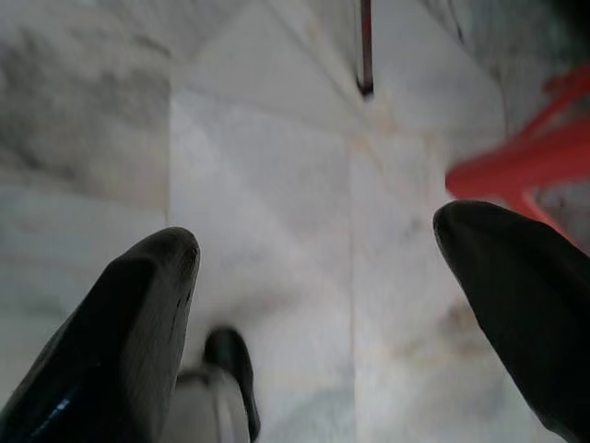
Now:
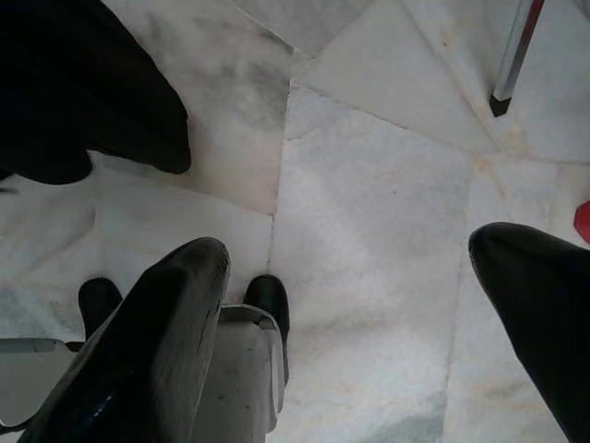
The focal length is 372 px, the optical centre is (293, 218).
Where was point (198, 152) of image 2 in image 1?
[85, 157]
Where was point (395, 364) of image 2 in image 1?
[301, 340]
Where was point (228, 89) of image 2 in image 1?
[110, 94]
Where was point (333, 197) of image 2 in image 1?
[222, 186]
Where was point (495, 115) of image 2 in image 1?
[364, 98]
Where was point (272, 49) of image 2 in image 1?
[150, 54]
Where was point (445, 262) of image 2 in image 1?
[336, 236]
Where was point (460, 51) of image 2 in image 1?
[326, 44]
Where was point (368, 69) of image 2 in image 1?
[243, 66]
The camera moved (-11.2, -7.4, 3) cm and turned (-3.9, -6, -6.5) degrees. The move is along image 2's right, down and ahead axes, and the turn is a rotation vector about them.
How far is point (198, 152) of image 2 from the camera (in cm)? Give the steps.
Match in image 1: (85, 157)
Lens distortion: small
Corrected for the turn = (85, 157) rotated by (3.9, 6, 6.5) degrees = (140, 114)
Shift in x = 140 - 198 = -58 px
Pixels from centre = 140 - 293 = -153 px
Depth = (focal length * move right - pixels from centre * move ahead) / shift = (372 * (-11.2) - (-153) * 3) / (-58) = (-4166.4 - (-459)) / (-58) = -3707.4 / (-58) = 63.9 cm
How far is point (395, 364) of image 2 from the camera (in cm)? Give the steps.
Match in image 1: (301, 340)
Lens distortion: small
Corrected for the turn = (301, 340) rotated by (3.9, 6, 6.5) degrees = (327, 315)
Shift in x = 327 - 395 = -68 px
Pixels from centre = 327 - 293 = 34 px
Depth = (focal length * move right - pixels from centre * move ahead) / shift = (372 * (-11.2) - 34 * 3) / (-68) = (-4166.4 - 102) / (-68) = -4268.4 / (-68) = 62.8 cm
